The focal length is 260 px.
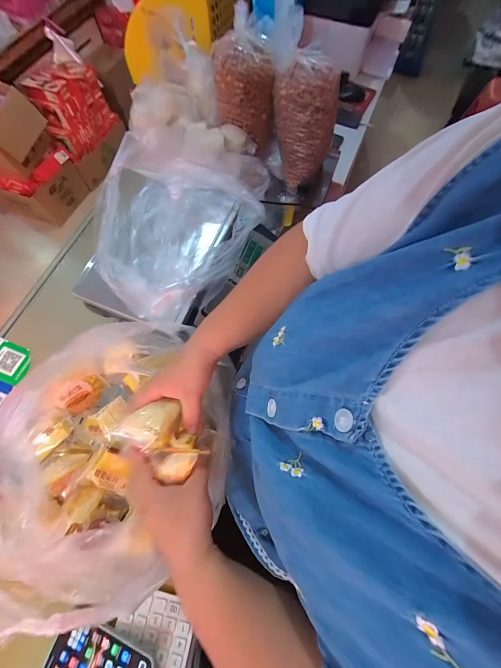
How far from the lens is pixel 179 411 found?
1.127 feet

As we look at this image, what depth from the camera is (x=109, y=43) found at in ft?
5.666

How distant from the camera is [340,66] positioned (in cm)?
124.0

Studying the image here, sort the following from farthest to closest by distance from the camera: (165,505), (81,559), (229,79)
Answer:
(229,79)
(81,559)
(165,505)

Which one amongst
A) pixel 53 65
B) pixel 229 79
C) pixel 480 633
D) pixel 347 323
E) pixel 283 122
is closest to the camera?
pixel 480 633

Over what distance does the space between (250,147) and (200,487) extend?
0.778 meters

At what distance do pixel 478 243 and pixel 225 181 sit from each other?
1.681ft

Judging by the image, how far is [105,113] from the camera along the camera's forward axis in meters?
1.770

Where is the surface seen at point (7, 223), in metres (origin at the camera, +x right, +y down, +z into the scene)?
(-1.546, -0.706, 1.648)

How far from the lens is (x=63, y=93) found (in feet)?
5.019

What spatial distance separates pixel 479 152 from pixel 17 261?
2334mm

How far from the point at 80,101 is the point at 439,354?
7.784ft

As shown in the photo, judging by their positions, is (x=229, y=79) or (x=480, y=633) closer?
(x=480, y=633)

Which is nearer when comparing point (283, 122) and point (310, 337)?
point (310, 337)

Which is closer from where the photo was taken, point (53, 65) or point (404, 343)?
point (404, 343)

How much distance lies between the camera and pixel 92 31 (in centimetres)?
168.0

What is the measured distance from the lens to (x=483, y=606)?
0.120m

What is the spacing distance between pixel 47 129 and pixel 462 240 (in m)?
2.269

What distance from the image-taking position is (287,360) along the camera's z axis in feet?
0.840

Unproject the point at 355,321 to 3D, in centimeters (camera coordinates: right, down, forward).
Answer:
(8.2, -1.0, 20.3)

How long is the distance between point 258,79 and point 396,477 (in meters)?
0.803

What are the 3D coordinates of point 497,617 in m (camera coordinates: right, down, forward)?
(0.111, 0.127, 0.116)

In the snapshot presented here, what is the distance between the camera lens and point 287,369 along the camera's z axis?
0.836ft
